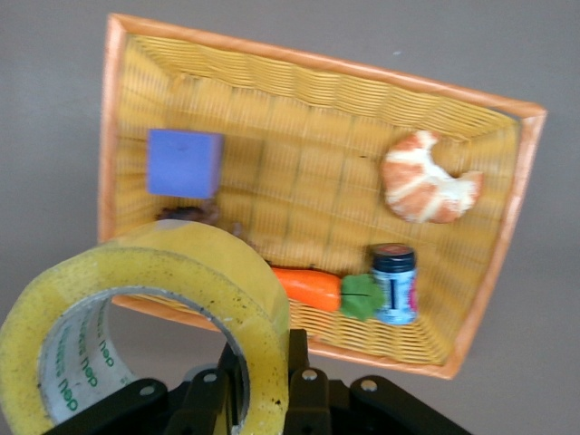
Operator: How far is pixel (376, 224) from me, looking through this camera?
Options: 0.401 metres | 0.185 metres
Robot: 0.401 metres
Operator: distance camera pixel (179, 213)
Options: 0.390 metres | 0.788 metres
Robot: 0.390 metres
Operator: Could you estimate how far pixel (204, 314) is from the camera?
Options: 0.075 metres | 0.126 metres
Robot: 0.126 metres
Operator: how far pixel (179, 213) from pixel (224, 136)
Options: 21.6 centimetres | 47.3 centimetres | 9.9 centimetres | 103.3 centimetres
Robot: 9.9 centimetres
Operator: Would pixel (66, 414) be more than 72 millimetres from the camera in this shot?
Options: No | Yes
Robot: Yes
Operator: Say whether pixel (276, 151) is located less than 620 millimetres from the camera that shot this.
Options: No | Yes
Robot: Yes
